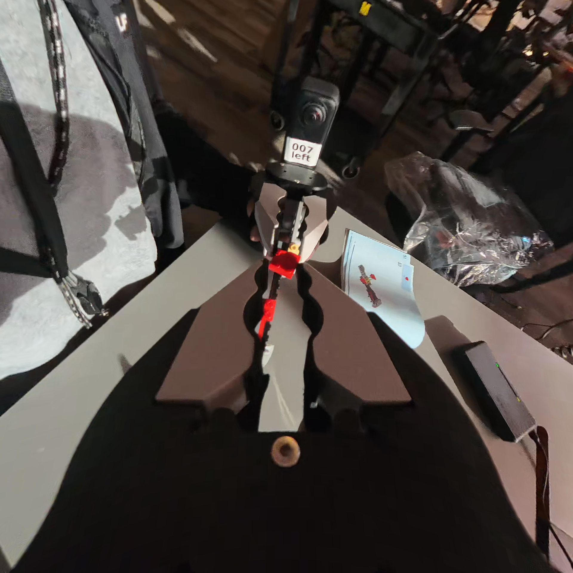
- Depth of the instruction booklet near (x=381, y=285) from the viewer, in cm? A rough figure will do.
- 40 centimetres or so.
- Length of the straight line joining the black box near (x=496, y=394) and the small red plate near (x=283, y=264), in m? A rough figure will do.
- Best guess: 0.40 metres.
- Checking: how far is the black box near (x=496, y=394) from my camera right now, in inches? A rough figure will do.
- About 14 inches.
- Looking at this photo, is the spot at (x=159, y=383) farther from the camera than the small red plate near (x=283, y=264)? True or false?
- false
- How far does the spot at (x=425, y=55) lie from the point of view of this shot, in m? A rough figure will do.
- 1.15 metres from the camera.
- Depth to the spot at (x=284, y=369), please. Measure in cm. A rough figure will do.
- Its depth is about 31 centimetres.
